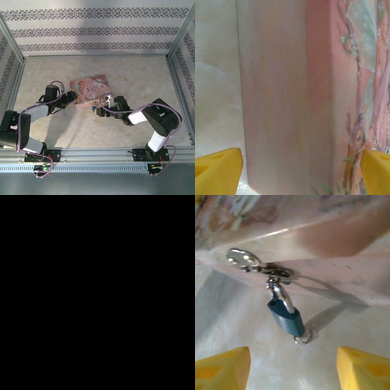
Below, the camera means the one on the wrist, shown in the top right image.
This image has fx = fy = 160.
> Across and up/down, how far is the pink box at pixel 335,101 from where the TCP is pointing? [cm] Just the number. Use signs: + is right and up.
(1.5, 3.9)
